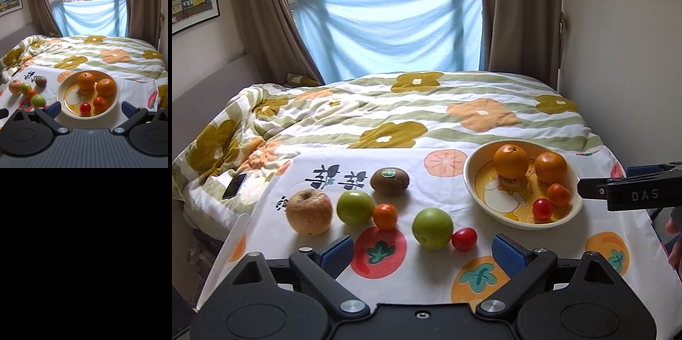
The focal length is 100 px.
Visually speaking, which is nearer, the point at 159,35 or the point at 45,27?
the point at 159,35

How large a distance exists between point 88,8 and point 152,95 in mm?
1566

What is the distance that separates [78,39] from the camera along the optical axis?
1.231 m

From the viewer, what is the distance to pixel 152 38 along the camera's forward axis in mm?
1001

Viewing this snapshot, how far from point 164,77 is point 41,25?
2.051 metres

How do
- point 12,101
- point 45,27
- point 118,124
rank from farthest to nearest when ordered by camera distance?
point 45,27, point 12,101, point 118,124

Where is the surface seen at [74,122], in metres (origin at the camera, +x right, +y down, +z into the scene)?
(-0.029, 0.110, 0.259)

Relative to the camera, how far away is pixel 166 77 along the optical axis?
19.02 inches

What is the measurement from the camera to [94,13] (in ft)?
4.025

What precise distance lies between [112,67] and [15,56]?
1122 mm

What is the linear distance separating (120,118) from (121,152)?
0.231 m

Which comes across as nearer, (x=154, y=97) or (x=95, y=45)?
(x=154, y=97)

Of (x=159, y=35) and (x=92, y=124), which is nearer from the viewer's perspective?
(x=92, y=124)

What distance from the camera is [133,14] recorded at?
89.8 cm

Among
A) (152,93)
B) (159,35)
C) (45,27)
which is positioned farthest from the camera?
(45,27)

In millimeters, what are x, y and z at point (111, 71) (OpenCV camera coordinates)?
(198, -89, 675)

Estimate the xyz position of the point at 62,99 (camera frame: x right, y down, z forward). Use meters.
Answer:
(-0.071, 0.050, 0.304)

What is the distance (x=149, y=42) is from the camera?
1070 mm

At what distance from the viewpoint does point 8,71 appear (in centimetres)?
88.0

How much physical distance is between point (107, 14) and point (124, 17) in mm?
277

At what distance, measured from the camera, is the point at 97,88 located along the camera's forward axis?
291mm

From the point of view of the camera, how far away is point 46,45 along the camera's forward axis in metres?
1.203

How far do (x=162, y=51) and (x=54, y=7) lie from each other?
1907 mm
